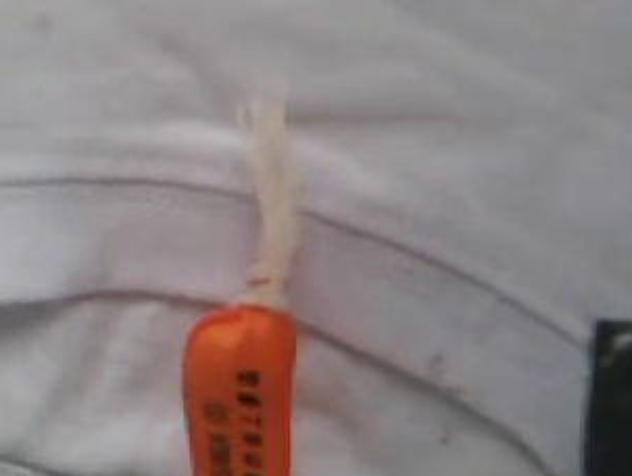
lens-to-spot at (x=28, y=345) distance (metres): 0.157
orange tag in frame: yes
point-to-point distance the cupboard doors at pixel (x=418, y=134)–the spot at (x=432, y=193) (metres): not visible
